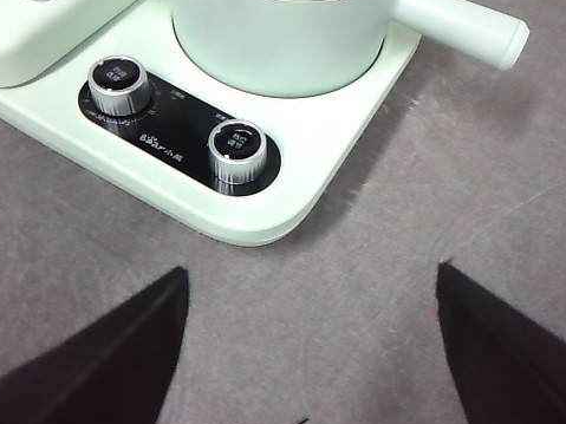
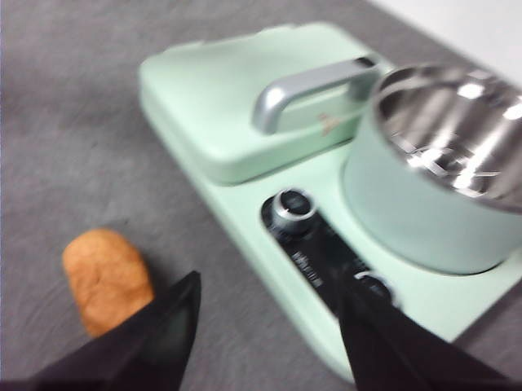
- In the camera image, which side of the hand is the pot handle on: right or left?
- Right.
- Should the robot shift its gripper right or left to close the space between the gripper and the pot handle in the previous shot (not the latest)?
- Right.
